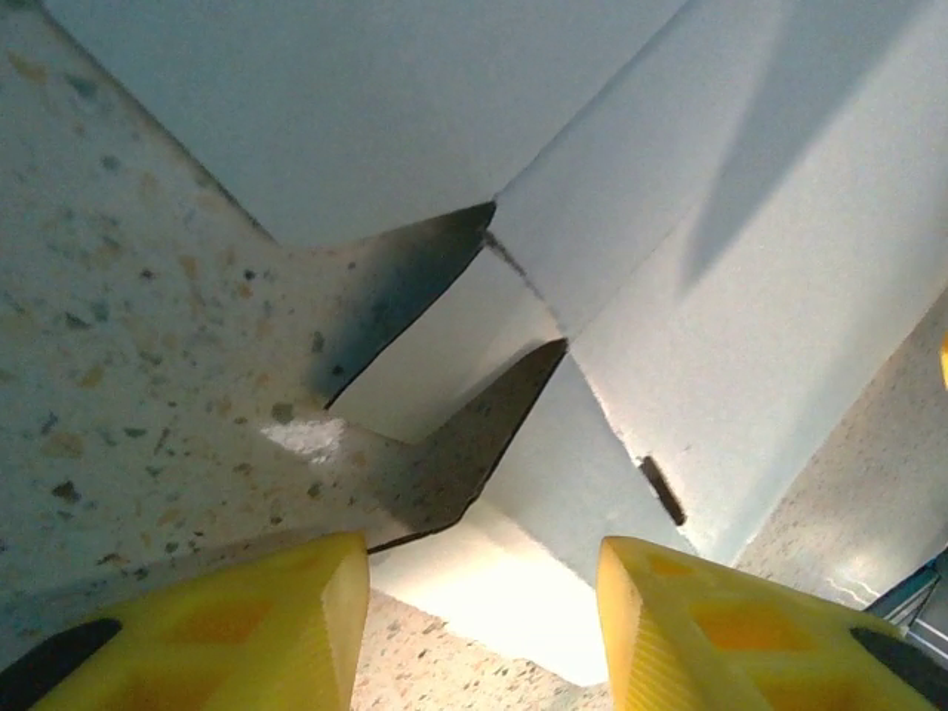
Is the gripper pointing at the paper box located at (770, 311) tightly enough, meaning within 0.04 m?
a. No
b. Yes

a. No

Give the along-axis distance from the fingertip plane to the paper box located at (770, 311).
a. 0.08 m
b. 0.14 m

a. 0.08 m

